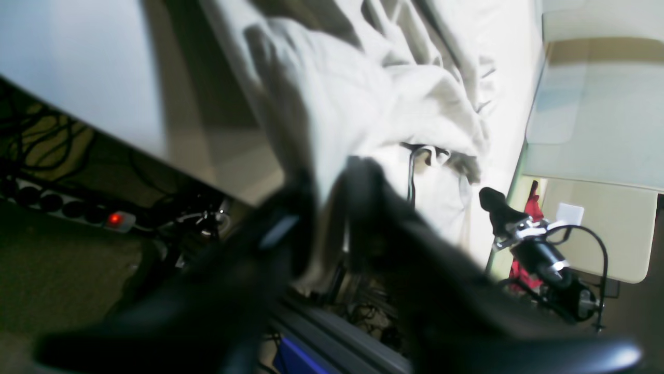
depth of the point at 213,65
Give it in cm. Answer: 15.5 cm
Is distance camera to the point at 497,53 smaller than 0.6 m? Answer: yep
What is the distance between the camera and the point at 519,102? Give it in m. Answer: 0.662 m
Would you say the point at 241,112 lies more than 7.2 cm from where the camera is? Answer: yep
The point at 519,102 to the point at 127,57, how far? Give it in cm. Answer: 76.4 cm
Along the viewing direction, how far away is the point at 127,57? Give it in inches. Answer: 5.0 in
